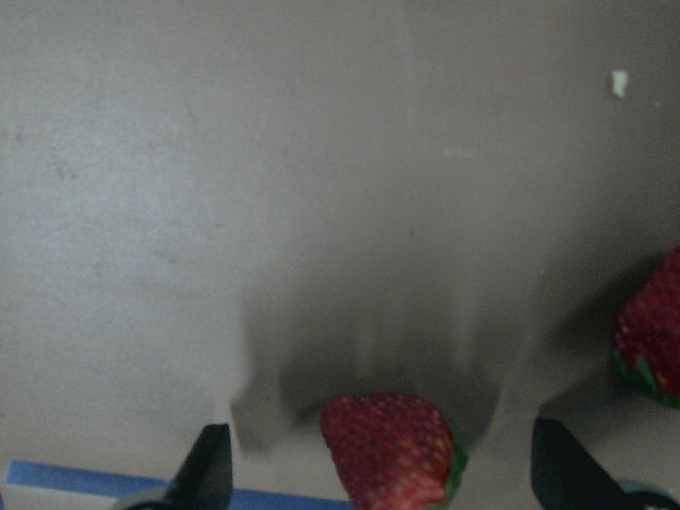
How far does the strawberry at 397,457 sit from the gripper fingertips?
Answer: roughly 1.6 inches
